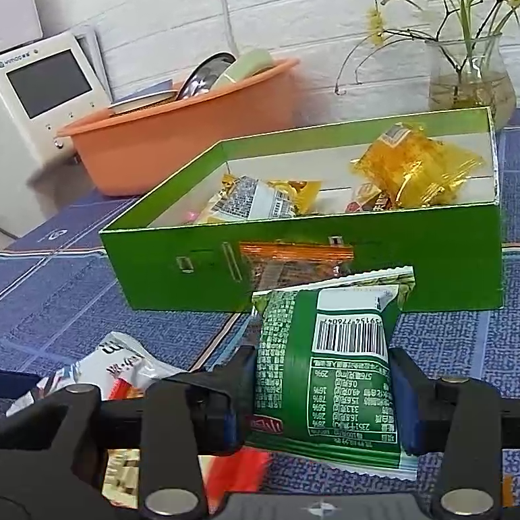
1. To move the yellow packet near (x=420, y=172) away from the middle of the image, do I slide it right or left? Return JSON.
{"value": "right"}
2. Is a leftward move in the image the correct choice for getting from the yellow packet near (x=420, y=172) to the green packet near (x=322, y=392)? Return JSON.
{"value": "yes"}
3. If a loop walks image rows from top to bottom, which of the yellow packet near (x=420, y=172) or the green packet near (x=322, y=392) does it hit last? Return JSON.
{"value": "the green packet"}
